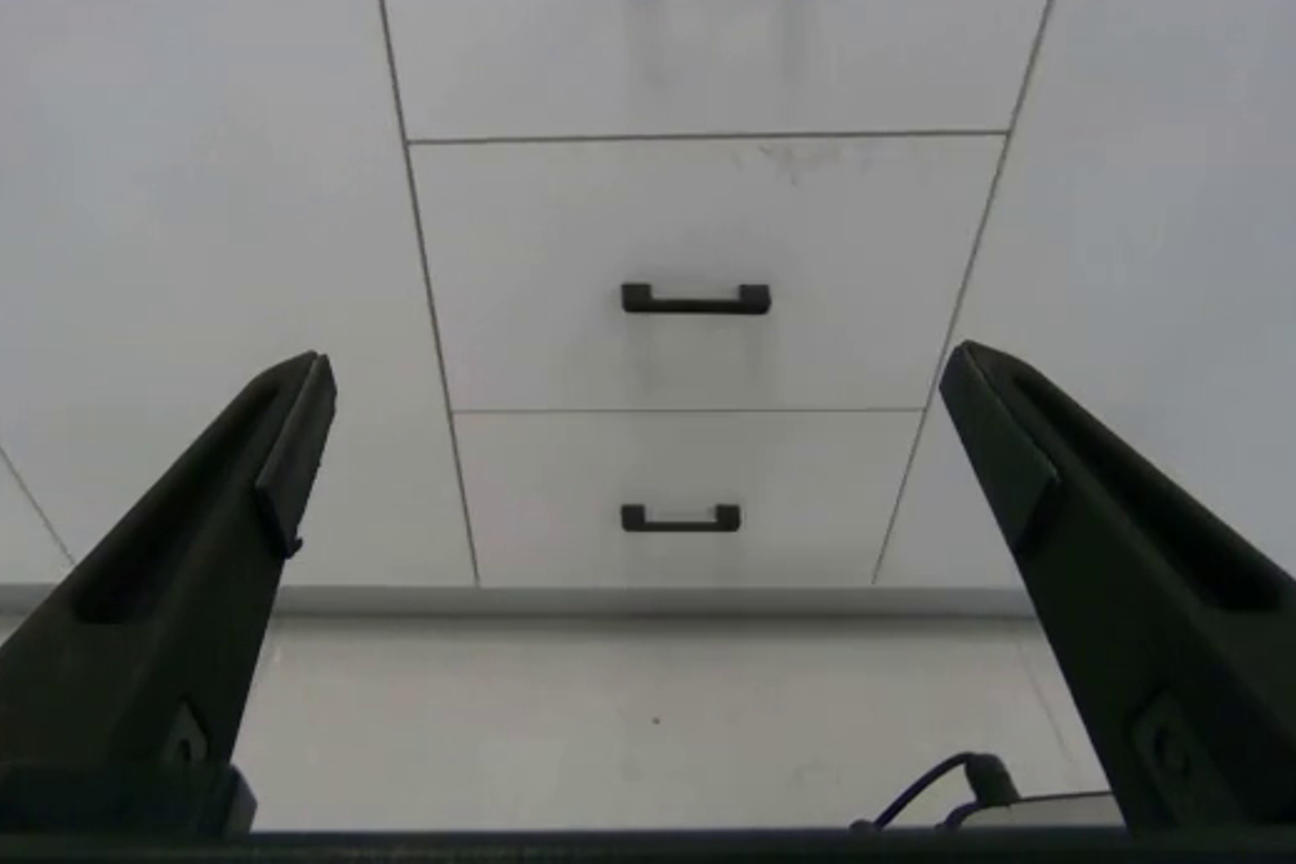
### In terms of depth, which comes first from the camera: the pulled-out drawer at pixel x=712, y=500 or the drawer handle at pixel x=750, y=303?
The drawer handle

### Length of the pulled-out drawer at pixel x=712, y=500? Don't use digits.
Thirty-seven centimetres

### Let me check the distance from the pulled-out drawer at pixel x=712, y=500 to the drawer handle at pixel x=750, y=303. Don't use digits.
Twenty-one centimetres

